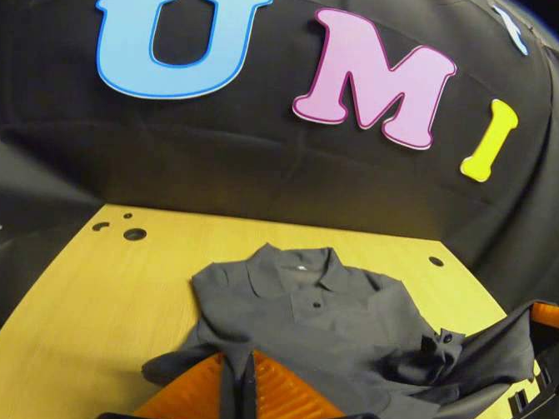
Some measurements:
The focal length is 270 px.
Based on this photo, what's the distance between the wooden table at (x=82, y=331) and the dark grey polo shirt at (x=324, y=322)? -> 0.395 m.
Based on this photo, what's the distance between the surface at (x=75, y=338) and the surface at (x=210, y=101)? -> 0.520 m.
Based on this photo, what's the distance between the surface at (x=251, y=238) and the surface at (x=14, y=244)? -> 0.658 m.
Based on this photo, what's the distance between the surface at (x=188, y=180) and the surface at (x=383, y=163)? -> 0.466 m.
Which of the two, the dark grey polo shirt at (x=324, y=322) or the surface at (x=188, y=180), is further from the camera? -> The surface at (x=188, y=180).
